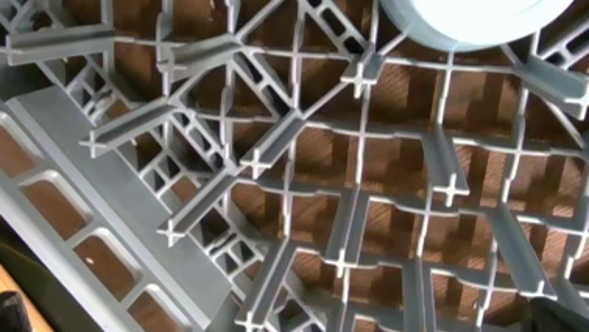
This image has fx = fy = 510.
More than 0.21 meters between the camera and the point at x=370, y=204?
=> Yes.
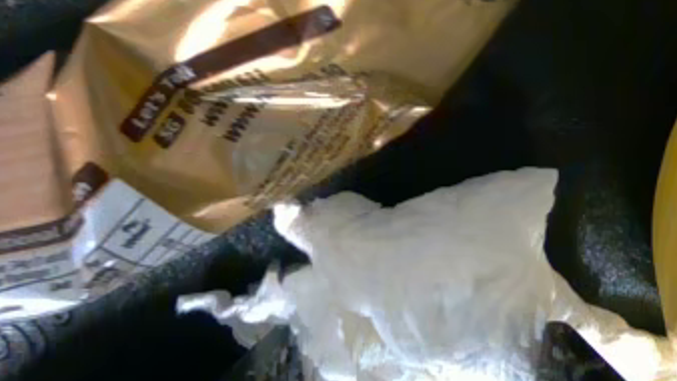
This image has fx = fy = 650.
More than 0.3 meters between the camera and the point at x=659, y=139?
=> No.
